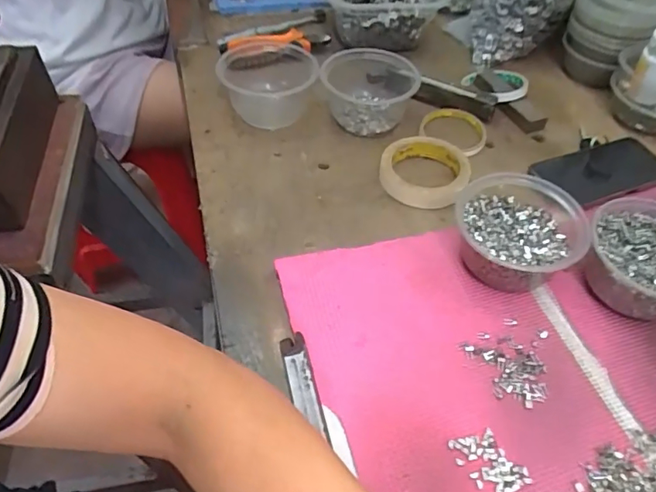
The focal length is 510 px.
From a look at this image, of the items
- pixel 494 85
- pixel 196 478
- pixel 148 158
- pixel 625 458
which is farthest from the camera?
pixel 148 158

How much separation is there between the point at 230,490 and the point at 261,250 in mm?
265

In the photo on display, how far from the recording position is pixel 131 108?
36.59 inches

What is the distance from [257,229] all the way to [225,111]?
18.3 centimetres

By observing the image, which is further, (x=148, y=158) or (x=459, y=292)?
(x=148, y=158)

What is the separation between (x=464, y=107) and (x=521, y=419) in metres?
0.41

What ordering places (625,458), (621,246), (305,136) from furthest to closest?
(305,136)
(621,246)
(625,458)

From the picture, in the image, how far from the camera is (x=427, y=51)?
29.94 inches

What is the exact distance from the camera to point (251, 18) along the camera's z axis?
2.576 feet

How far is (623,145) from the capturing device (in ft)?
2.17

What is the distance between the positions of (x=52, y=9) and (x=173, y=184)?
419mm

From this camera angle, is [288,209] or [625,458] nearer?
[625,458]

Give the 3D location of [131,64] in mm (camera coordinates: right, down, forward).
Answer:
(-339, -313, 926)

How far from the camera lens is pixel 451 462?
0.36m

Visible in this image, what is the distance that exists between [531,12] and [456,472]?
2.030ft

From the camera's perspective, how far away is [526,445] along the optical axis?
0.37 m

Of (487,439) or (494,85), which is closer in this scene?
(487,439)

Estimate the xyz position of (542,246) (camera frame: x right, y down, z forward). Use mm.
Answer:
(197, 1, 461)

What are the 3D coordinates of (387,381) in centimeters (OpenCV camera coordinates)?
(4.7, 10.8, 40.3)

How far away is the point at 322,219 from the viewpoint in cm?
53.8

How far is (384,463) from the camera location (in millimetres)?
362

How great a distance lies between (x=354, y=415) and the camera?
386 mm

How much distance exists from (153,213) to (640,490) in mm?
789
